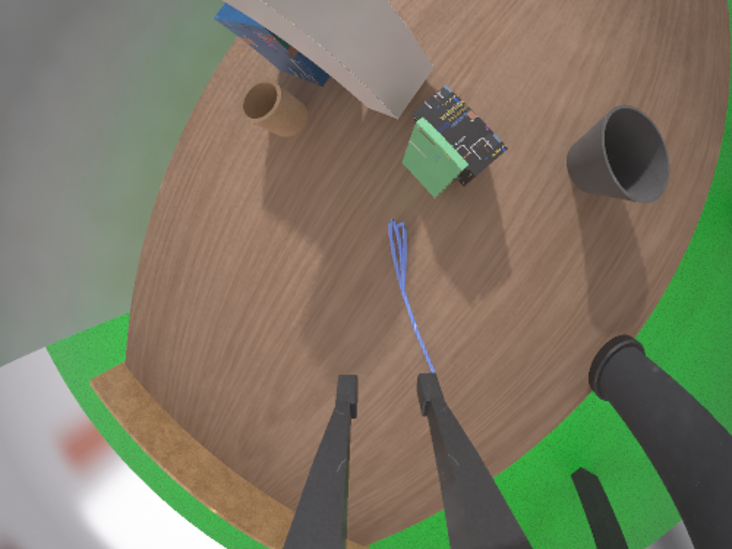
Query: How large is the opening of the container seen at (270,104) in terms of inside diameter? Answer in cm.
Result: 4.0
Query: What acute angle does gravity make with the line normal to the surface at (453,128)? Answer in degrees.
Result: 0
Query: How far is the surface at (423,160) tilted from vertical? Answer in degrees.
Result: 17
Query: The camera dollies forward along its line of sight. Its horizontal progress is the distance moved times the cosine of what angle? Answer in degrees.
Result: 73
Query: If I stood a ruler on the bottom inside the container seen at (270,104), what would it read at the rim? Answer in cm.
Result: 6.3
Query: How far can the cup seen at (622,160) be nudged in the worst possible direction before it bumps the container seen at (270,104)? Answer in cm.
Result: 28.2
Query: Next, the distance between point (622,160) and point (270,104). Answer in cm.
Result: 39.2
